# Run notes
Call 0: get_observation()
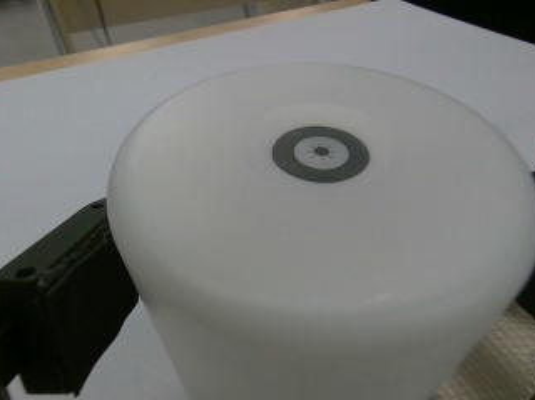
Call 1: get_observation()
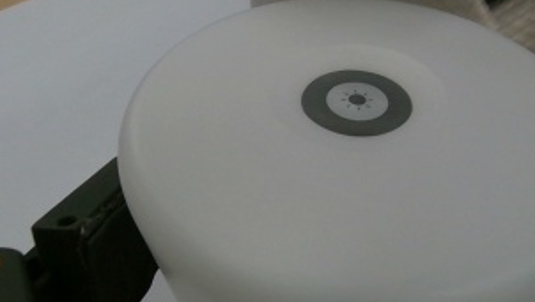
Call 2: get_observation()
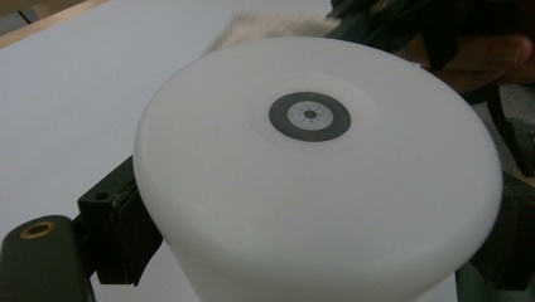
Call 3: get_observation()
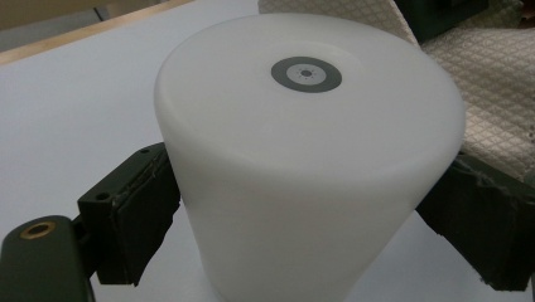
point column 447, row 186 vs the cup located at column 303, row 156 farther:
point column 447, row 186
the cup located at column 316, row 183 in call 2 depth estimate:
5.4 centimeters
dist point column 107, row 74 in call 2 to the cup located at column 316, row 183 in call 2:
31.7 centimeters
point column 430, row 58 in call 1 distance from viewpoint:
6.9 centimeters
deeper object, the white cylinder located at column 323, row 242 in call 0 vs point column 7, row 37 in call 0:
point column 7, row 37 in call 0
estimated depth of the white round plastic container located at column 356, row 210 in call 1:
4.5 centimeters
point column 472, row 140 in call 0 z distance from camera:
6.7 centimeters
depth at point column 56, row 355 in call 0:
6.7 centimeters
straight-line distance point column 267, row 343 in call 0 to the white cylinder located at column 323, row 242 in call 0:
1.6 centimeters
